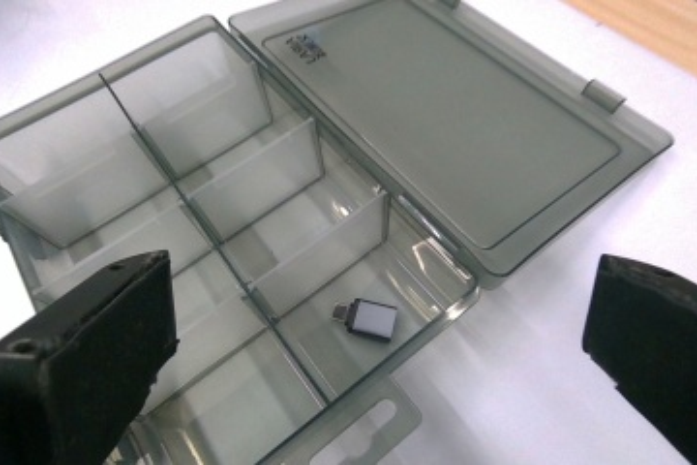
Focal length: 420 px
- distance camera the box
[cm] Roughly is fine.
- Around 20 centimeters.
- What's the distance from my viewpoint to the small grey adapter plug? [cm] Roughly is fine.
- Around 18 centimeters.
